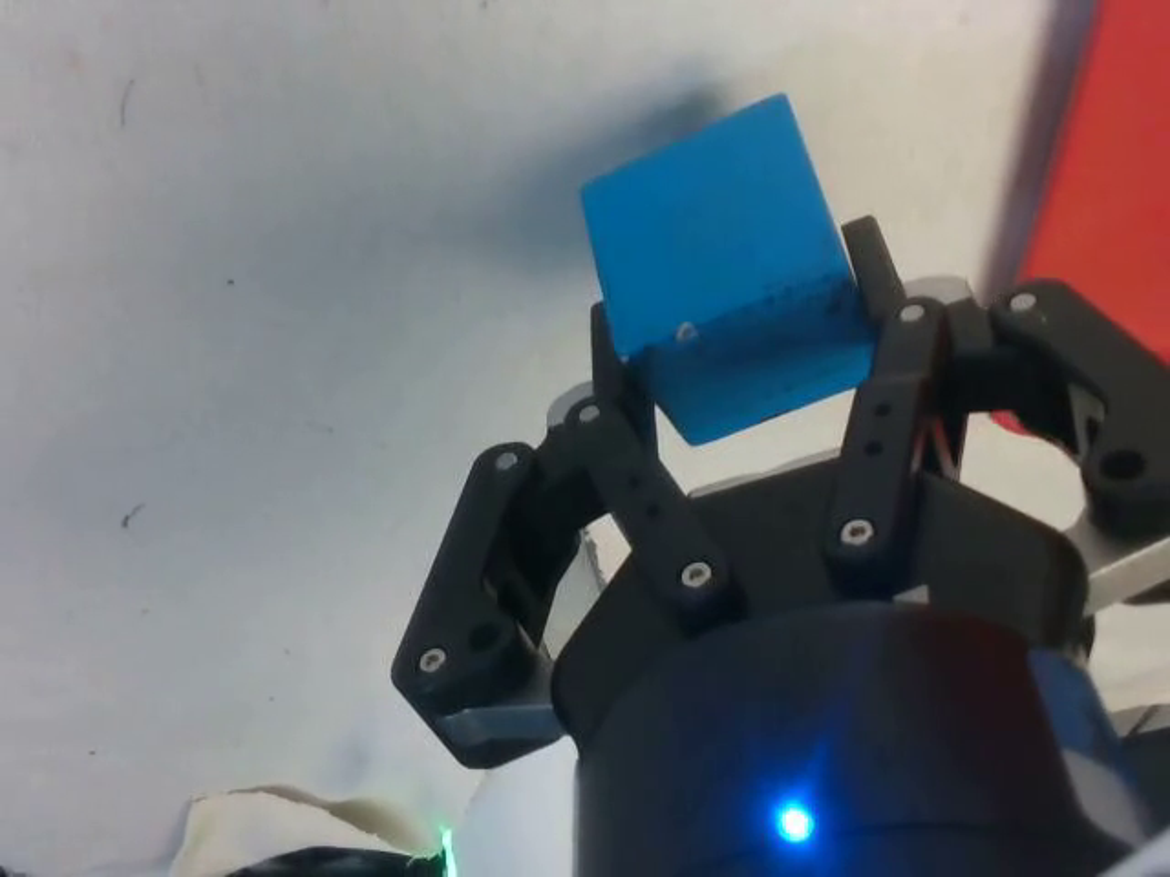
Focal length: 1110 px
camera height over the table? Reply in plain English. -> The camera is 218 millimeters above the table.
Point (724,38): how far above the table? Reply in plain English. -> Relative to the table, the height of point (724,38) is 0 millimeters.
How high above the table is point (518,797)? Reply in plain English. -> Point (518,797) is 46 millimeters above the table.
